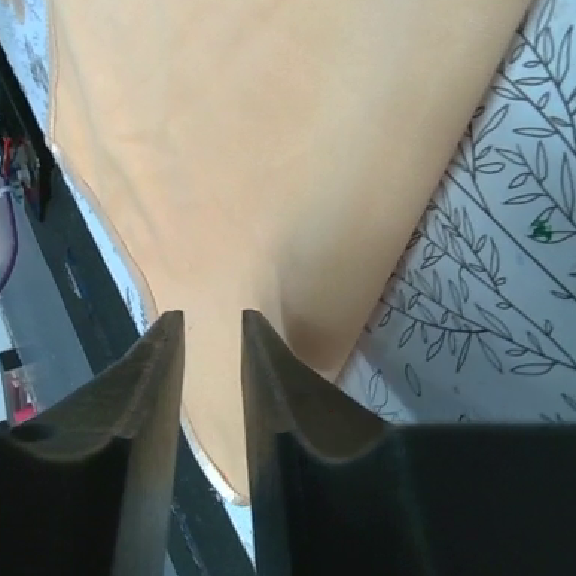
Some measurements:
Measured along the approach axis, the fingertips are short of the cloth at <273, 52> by 51 mm.
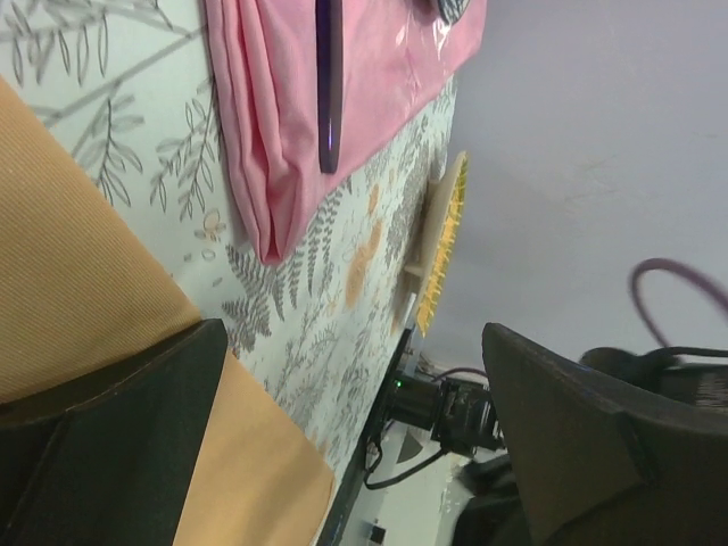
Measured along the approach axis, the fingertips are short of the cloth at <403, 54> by 190 mm.
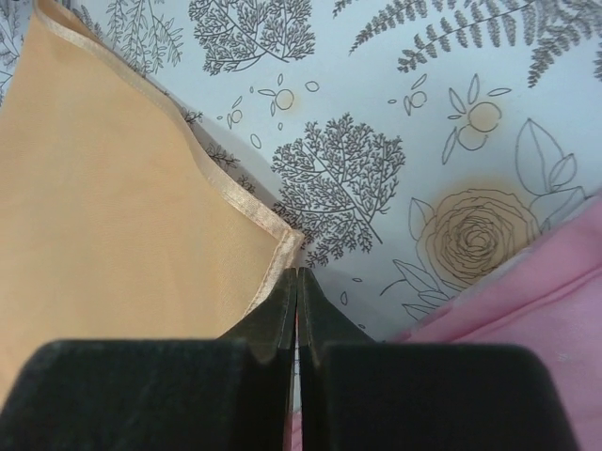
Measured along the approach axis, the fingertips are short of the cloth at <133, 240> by 44 mm.
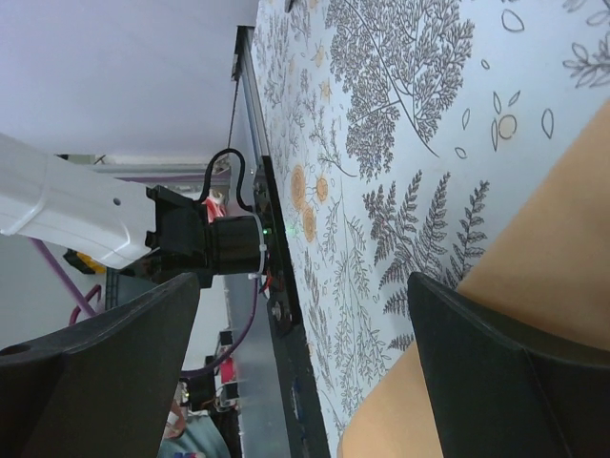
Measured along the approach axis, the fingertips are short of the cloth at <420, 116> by 60 mm.
